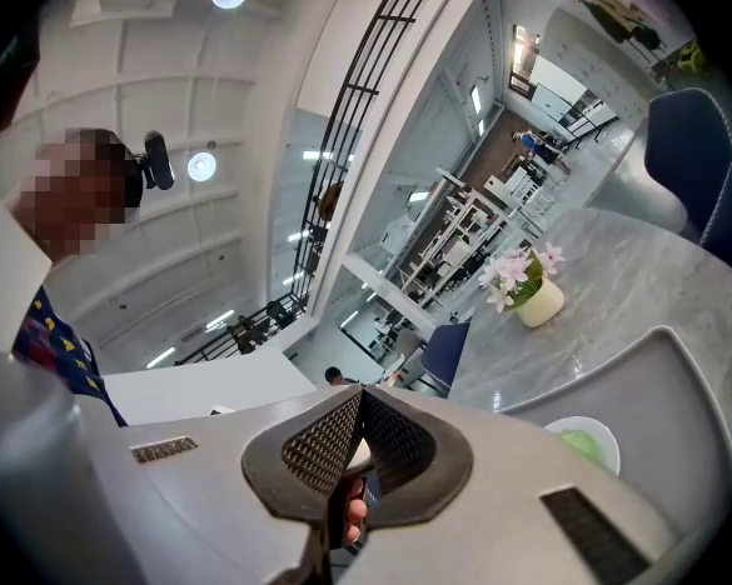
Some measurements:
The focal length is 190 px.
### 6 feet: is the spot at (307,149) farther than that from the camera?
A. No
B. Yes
B.

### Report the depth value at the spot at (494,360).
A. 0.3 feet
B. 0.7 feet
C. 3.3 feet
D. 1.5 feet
D.

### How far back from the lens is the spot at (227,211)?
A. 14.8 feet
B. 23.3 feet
A.

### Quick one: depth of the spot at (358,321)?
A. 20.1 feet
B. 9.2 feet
A.

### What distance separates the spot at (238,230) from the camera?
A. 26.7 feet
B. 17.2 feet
B.

